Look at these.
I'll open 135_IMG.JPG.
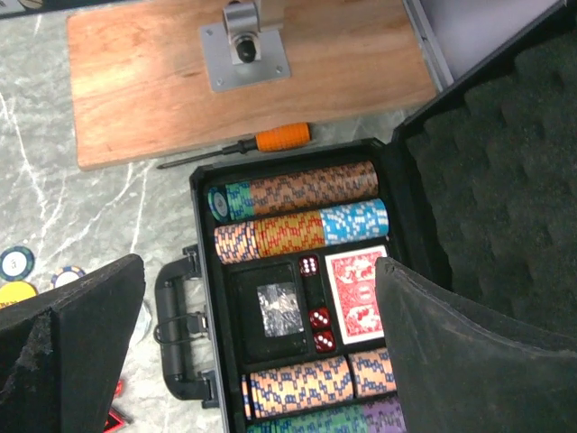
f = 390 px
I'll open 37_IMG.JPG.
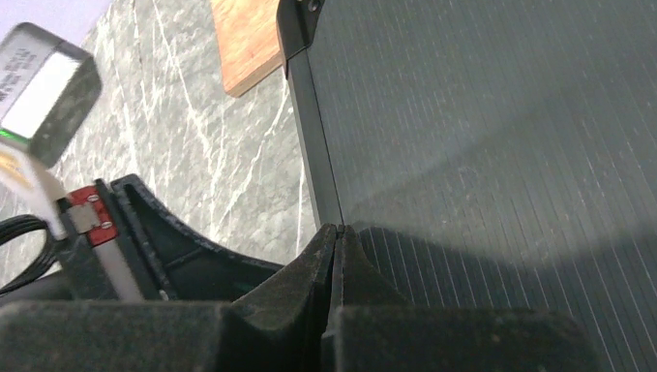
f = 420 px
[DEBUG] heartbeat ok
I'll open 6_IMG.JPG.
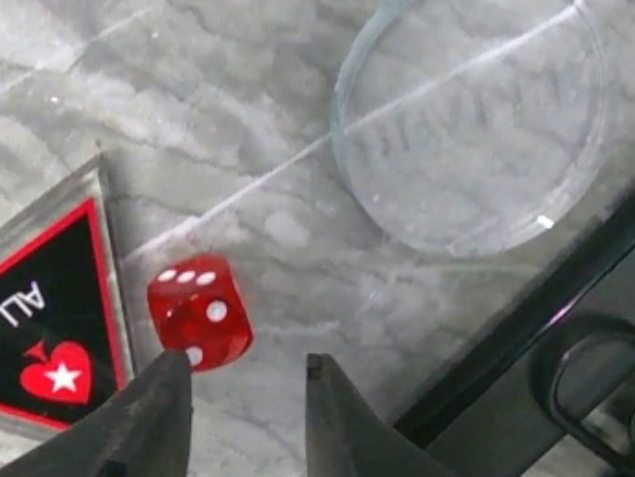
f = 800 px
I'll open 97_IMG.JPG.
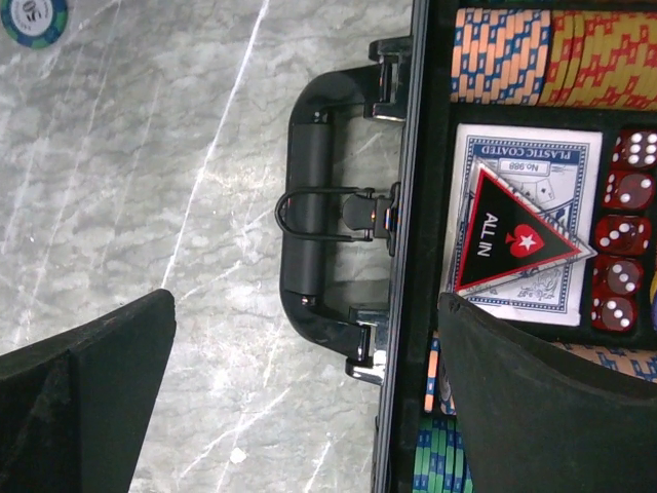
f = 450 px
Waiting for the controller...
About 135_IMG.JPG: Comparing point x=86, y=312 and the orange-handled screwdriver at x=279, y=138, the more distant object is the orange-handled screwdriver at x=279, y=138.
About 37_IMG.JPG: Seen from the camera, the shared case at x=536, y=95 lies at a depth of 0.12 m.
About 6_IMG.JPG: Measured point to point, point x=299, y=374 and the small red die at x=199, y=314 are 0.03 m apart.
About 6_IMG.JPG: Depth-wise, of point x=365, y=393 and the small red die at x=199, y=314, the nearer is the small red die at x=199, y=314.
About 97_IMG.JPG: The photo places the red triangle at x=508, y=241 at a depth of 0.21 m.
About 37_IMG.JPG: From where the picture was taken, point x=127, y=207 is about 0.16 m away.
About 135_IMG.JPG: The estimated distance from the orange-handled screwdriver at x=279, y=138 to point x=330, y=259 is 0.15 m.
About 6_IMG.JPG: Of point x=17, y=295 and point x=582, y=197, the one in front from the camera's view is point x=17, y=295.
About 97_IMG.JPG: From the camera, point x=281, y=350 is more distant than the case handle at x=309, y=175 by 0.04 m.
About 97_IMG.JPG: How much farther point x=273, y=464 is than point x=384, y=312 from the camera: 0.07 m.
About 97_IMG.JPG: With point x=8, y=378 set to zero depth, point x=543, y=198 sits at 0.14 m.
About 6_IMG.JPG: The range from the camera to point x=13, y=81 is 0.14 m.
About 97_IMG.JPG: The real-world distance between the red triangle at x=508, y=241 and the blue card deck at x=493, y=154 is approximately 0.04 m.
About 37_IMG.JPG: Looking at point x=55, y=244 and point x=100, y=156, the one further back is point x=100, y=156.
